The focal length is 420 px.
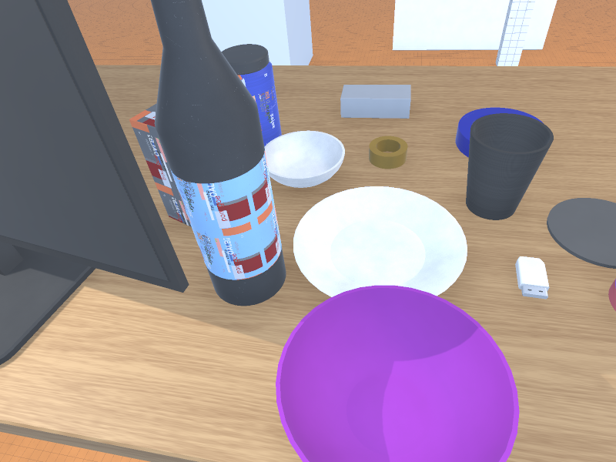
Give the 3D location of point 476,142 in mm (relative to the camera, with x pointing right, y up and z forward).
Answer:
(168, 88, 423)

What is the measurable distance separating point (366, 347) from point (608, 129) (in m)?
0.490

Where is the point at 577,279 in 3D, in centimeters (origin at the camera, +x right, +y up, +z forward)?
(25.8, -4.7, 40.6)

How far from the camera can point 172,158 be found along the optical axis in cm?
30.7

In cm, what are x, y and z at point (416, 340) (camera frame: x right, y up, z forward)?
(9.0, -9.1, 35.0)

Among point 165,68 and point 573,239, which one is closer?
point 165,68

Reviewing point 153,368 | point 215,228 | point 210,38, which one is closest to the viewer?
point 210,38

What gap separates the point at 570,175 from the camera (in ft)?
1.703

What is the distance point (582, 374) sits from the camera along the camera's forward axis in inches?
13.35

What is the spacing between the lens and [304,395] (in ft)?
1.045

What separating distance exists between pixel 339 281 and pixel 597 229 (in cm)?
27.9

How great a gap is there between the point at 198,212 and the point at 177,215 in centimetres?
18.2

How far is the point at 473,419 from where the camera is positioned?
0.986ft

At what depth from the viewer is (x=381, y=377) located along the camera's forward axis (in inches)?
13.63

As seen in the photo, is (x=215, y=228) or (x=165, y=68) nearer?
(x=165, y=68)

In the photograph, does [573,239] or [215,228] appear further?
[573,239]

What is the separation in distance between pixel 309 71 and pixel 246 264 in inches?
21.13

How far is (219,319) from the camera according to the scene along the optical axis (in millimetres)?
405

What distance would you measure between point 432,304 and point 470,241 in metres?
0.147

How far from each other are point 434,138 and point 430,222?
0.633ft

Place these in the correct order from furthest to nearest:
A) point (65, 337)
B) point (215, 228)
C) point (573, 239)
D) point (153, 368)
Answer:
point (573, 239), point (65, 337), point (153, 368), point (215, 228)

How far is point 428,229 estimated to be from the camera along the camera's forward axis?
457mm

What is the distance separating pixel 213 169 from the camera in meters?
0.303
